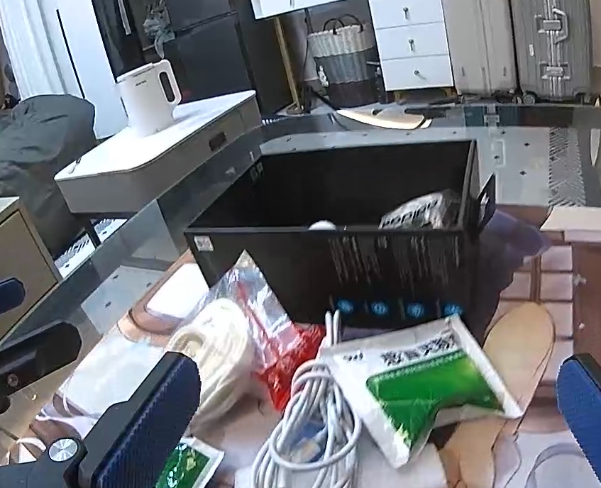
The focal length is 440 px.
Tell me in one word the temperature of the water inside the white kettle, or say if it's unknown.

Unknown

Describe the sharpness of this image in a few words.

Somewhat soft, with little fine detail.

Of the black box located at column 352, row 242 and the spot at column 142, row 50, which one is farther from the camera? Answer in a sentence.

For the spot at column 142, row 50 versus the black box located at column 352, row 242, the deeper object is the spot at column 142, row 50.

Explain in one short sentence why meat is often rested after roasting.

Resting lets the juices settle so less is lost when the meat is cut.

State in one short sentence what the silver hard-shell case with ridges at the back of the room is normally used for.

It is normally used for carrying clothes and belongings when travelling.

Which one's nearer, the spot at column 145, row 87 or the coiled white strap located at column 217, row 349? Answer in a sentence.

Looking at the spot at column 145, row 87 and the coiled white strap located at column 217, row 349, the camera sits closer to the coiled white strap located at column 217, row 349.

